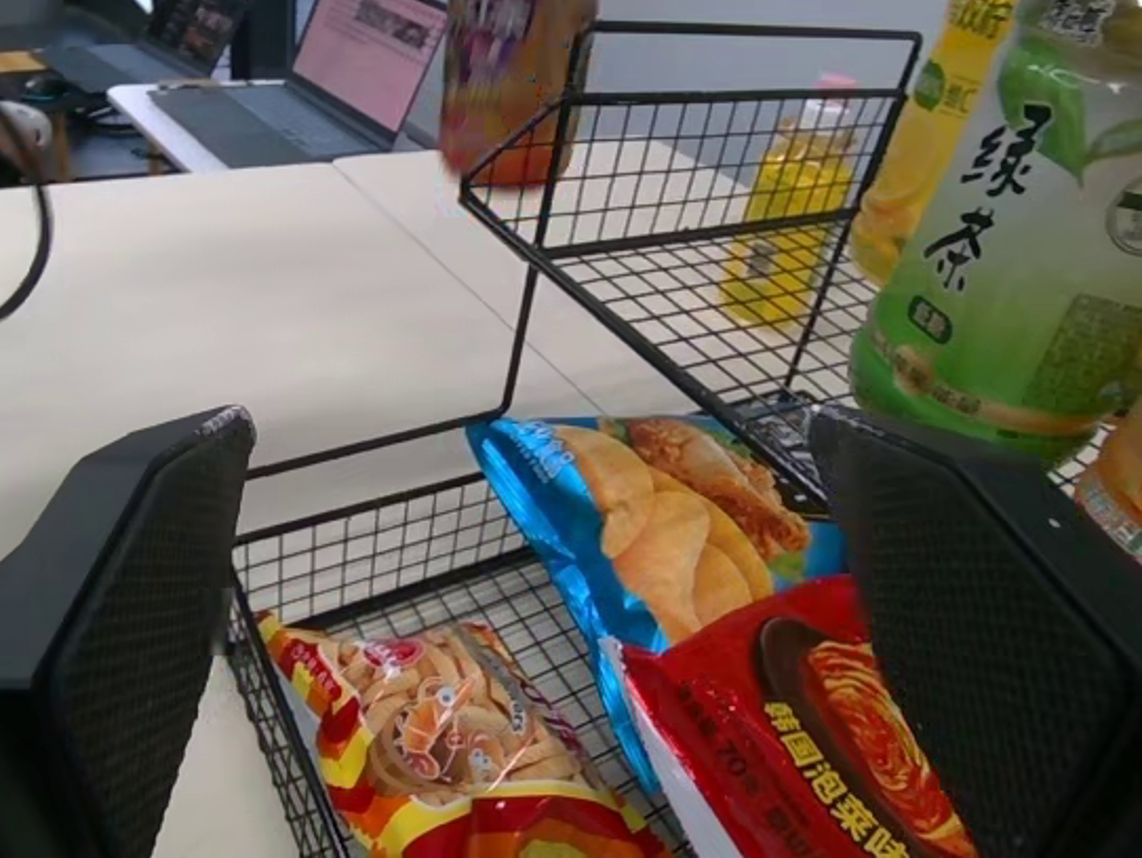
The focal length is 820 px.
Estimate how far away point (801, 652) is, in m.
0.241
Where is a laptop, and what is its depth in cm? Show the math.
Location: (371, 34)
Endpoints: (219, 159), (435, 1)
Apparent span = sqrt((435 - 219)^2 + (159 - 1)^2) = 268 px
Physical span: about 37.2 cm
Distance from the camera = focal length * physical span / apparent span = 820 * 37.2 / 268 = 113.8 cm
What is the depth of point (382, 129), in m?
1.168
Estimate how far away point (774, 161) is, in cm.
52.7
